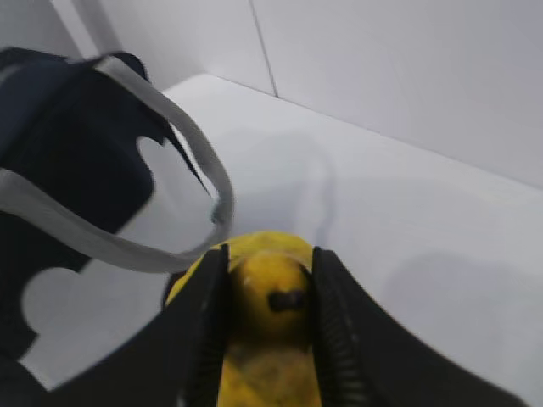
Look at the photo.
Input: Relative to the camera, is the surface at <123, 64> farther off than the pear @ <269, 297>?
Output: Yes
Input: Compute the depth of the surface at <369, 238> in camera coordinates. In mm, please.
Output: 408
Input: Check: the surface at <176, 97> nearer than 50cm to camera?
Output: No
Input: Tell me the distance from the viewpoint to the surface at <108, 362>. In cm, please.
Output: 6.6
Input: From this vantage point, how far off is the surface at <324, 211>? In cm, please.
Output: 45.5
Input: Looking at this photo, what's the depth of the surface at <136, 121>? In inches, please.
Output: 12.2
